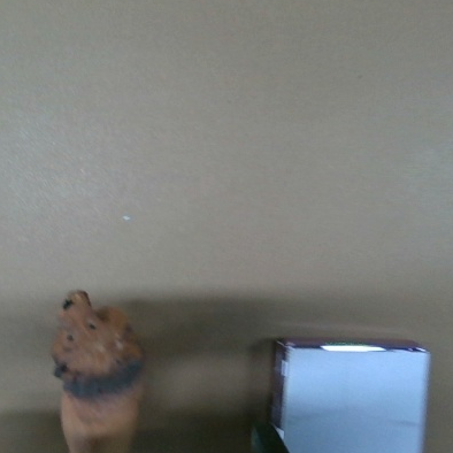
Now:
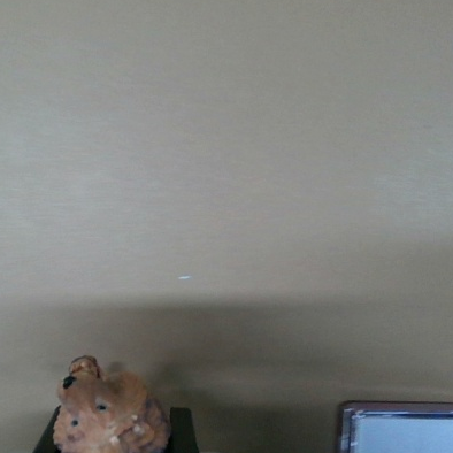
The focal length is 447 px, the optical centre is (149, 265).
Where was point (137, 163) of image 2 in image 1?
[82, 107]
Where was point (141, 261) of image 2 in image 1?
[86, 201]
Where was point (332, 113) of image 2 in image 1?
[270, 61]
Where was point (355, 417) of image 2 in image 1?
[287, 349]
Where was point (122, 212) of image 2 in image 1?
[67, 153]
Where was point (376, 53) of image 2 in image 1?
[312, 4]
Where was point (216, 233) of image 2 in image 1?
[158, 175]
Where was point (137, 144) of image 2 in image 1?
[82, 88]
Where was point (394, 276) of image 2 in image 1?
[327, 218]
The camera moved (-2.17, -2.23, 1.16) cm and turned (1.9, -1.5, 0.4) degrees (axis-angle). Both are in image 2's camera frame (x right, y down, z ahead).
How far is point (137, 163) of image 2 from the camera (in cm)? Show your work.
Same point in image 1: (82, 107)
Lens distortion: small
With the camera's turn undone = (82, 107) rotated by (-1.9, 1.5, -0.4) degrees = (94, 124)
Parallax in x = 94 - 137 = -43 px
Pixels from centre = 94 - 149 = -55 px
Depth = (focal length * move right - pixels from centre * move ahead) / parallax = (447 * (-2.17) - (-55) * 1.16) / (-43) = (-969.99 - (-63.8)) / (-43) = -906.19 / (-43) = 21.1 cm
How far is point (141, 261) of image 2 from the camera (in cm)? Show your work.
Same point in image 1: (86, 201)
Lens distortion: small
With the camera's turn undone = (86, 201) rotated by (-1.9, 1.5, -0.4) degrees = (98, 217)
Parallax in y = 217 - 261 = -44 px
Pixels from centre = 217 - 265 = -48 px
Depth = (focal length * move down - pixels from centre * move ahead) / parallax = (447 * (-2.23) - (-48) * 1.16) / (-44) = (-996.81 - (-55.68)) / (-44) = -941.13 / (-44) = 21.4 cm
